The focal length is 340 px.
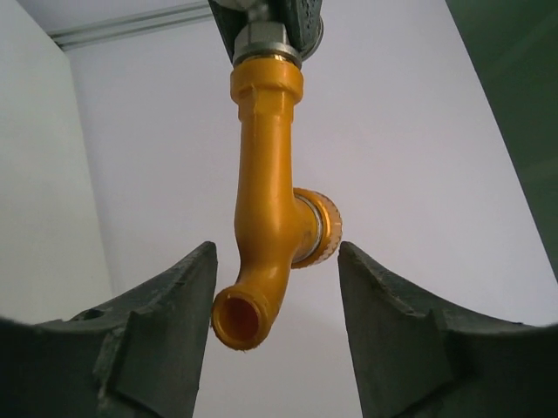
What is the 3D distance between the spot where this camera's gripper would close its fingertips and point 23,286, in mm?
445

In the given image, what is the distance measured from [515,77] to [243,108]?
7.617 feet

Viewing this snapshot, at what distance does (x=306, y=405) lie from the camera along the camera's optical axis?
66.8 centimetres

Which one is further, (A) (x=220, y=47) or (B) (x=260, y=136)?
(A) (x=220, y=47)

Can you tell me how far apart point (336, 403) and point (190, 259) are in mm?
679

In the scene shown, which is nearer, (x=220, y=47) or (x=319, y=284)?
(x=319, y=284)

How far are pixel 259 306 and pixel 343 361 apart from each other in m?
0.662

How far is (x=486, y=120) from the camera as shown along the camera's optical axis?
792 mm

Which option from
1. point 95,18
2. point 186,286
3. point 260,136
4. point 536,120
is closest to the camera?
point 186,286

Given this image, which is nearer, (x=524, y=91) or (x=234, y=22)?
(x=234, y=22)

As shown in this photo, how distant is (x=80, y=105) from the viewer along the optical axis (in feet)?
2.488

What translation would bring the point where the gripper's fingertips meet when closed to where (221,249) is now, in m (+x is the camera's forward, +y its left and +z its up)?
(0.566, 0.124, -0.068)

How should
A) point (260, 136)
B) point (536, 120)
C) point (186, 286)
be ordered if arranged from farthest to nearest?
point (536, 120), point (260, 136), point (186, 286)

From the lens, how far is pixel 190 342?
10.2 cm

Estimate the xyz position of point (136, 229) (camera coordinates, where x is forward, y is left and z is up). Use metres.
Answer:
(0.713, 0.305, -0.043)

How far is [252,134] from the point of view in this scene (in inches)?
4.71

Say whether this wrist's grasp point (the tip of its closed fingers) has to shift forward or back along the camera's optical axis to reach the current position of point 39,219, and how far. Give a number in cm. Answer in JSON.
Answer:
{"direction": "forward", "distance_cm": 35.6}

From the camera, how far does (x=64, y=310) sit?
50.4 cm

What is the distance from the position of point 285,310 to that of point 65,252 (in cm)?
41.3

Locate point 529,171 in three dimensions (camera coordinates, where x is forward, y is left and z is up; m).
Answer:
(1.835, -1.349, 0.206)

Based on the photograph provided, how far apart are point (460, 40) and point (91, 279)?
3.226ft

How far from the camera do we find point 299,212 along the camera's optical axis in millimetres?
125

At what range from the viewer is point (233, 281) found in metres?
0.704

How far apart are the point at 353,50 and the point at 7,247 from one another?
773 mm

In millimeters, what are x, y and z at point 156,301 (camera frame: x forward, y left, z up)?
(83, 31, -23)

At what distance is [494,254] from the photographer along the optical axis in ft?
2.377

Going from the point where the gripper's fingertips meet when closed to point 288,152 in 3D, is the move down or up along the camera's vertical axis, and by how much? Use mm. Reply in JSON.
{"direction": "up", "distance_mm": 37}
